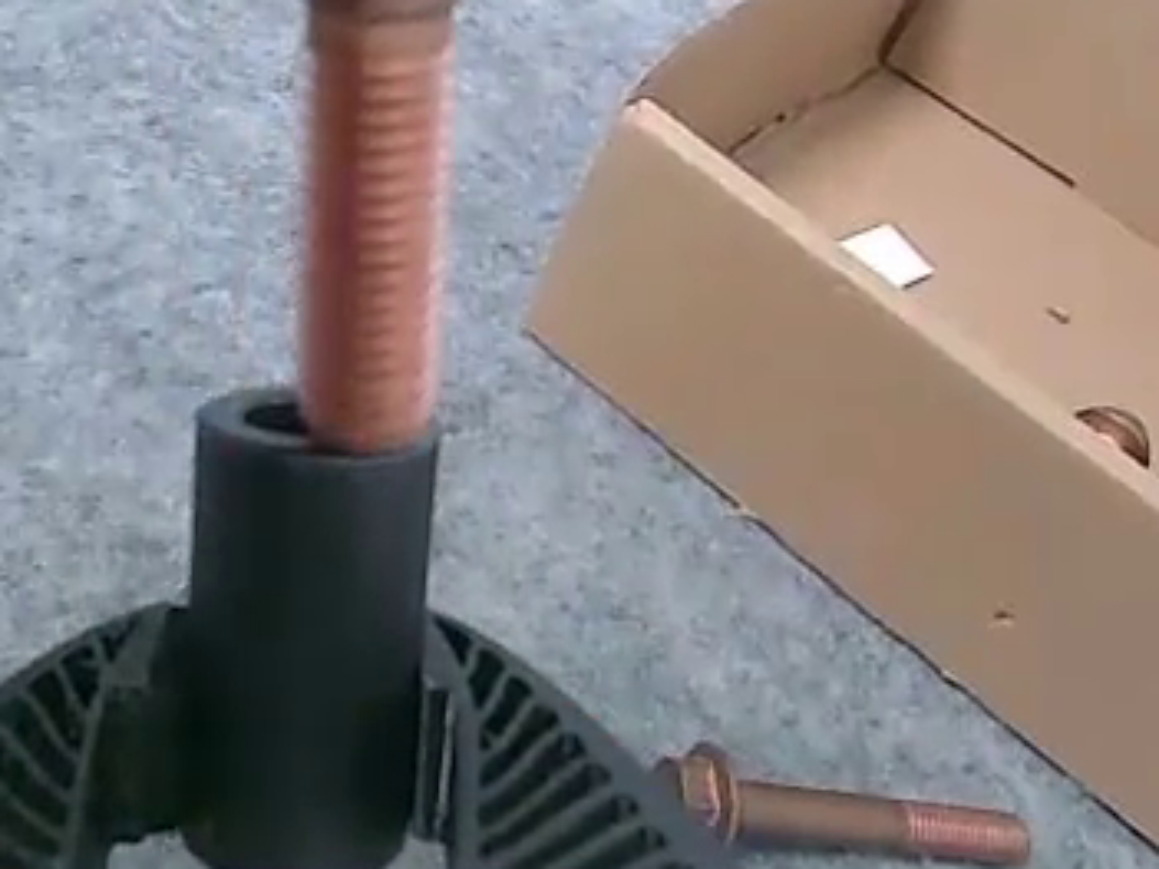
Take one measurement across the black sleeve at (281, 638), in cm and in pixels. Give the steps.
Physical size ≈ 2.1 cm
Edge pixels: (172, 626), (421, 654)
Size in the image = √((421 - 172)² + (654 - 626)²) = 251 px
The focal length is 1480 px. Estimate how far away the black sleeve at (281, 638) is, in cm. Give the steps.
Distance from the camera = focal length × physical size / size in the image = 1480 × 2.1 / 251 = 12.4 cm
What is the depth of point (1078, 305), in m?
0.397
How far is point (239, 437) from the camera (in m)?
0.115
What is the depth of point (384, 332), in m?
0.118
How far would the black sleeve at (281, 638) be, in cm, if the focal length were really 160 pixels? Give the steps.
Distance from the camera = focal length × physical size / size in the image = 160 × 2.1 / 251 = 1.3 cm
